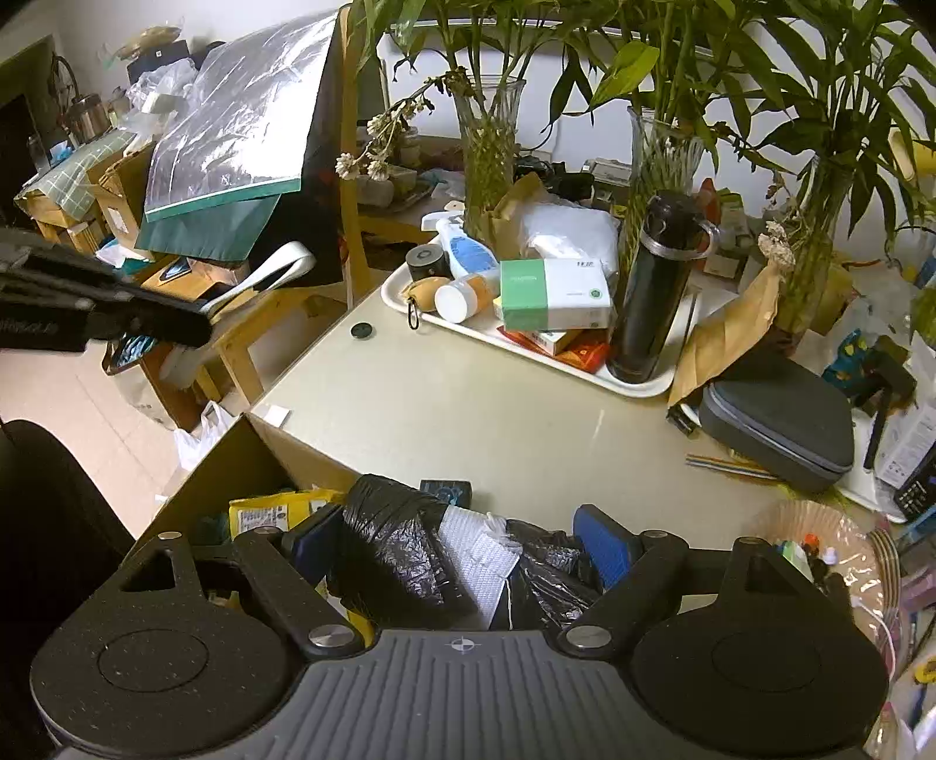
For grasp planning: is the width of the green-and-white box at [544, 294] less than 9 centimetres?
No.
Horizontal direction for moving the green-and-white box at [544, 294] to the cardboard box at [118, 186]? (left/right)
Left.
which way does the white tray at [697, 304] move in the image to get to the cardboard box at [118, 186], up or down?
Up.
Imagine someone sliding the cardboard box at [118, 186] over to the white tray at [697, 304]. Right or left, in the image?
Right.
